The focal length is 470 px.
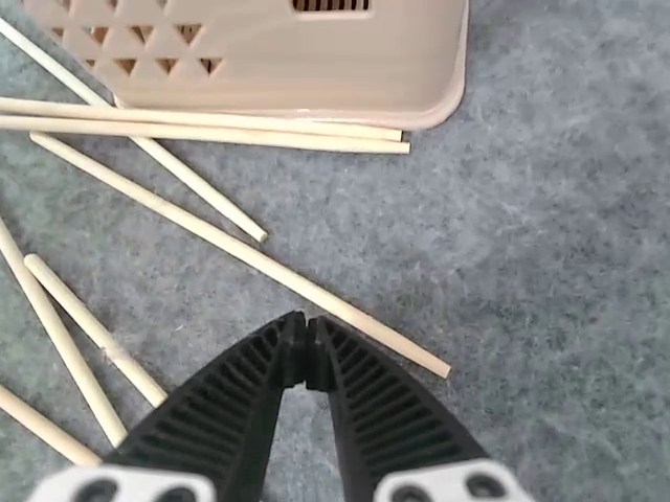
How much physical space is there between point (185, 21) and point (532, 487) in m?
0.170

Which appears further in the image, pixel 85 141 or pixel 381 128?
pixel 85 141

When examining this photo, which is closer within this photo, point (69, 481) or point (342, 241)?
point (69, 481)

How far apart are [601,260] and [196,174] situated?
0.147m

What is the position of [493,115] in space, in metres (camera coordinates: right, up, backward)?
(0.054, 0.050, -0.173)

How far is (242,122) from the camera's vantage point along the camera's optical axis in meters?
0.184

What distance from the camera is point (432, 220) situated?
0.165 meters

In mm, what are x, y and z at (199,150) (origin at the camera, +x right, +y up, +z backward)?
(-58, 41, -189)

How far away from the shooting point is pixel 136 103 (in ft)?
0.618

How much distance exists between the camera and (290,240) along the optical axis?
0.172 metres

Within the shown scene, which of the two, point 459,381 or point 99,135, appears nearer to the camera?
point 459,381

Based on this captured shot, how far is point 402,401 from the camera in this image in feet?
0.316

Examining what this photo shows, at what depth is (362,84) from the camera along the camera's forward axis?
15.9 cm

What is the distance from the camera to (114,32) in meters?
0.148

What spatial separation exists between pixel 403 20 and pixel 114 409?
155mm

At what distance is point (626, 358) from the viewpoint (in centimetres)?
14.4

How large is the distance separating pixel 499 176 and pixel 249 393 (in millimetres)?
115
